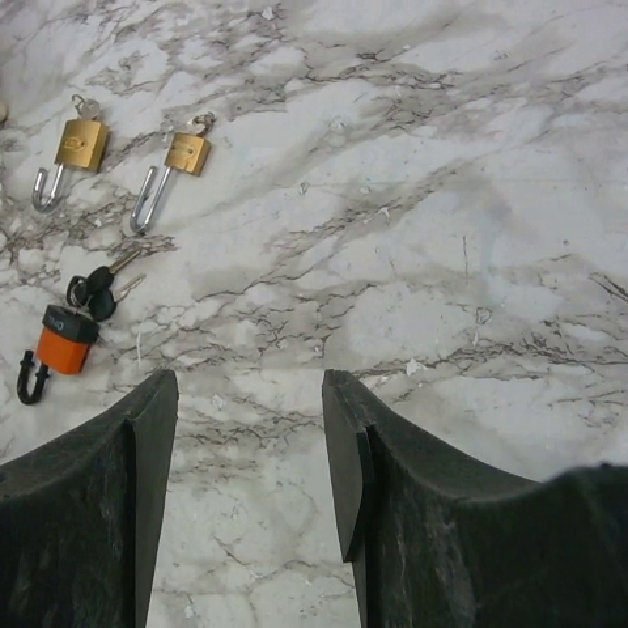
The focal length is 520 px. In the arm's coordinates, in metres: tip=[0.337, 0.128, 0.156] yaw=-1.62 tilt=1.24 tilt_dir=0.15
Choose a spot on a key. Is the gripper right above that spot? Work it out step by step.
Key: at (104, 301)
Where the gripper would land: (393, 423)
Offset right in the picture ≈ -0.208 m
Offset up in the picture ≈ 0.100 m
Picture right, in the arm's axes = (cos(yaw), sin(yaw)) = (cos(-1.62), sin(-1.62)) = (-0.049, -0.999)
Picture up, in the arm's axes = (-sin(yaw), cos(yaw)) = (0.999, -0.049)
Move = offset right × picture right + offset up × picture up = -0.208 × (-0.049, -0.999) + 0.100 × (0.999, -0.049) = (0.110, 0.203) m
New position = tip + move = (0.337, 0.128) + (0.110, 0.203) = (0.447, 0.331) m
Length of the move = √(0.110² + 0.203²) = 0.231 m
Lined up (within 0.02 m)? 0.231 ≥ 0.02, so no
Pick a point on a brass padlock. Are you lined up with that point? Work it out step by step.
Brass padlock: at (85, 136)
Where the gripper would land: (393, 423)
Offset right in the picture ≈ -0.230 m
Offset up in the picture ≈ 0.243 m
Picture right, in the arm's axes = (cos(yaw), sin(yaw)) = (cos(-1.62), sin(-1.62)) = (-0.049, -0.999)
Picture up, in the arm's axes = (-sin(yaw), cos(yaw)) = (0.999, -0.049)
Move = offset right × picture right + offset up × picture up = -0.230 × (-0.049, -0.999) + 0.243 × (0.999, -0.049) = (0.254, 0.218) m
New position = tip + move = (0.337, 0.128) + (0.254, 0.218) = (0.591, 0.346) m
Length of the move = √(0.254² + 0.218²) = 0.335 m
Lined up (within 0.02 m)? 0.335 ≥ 0.02, so no
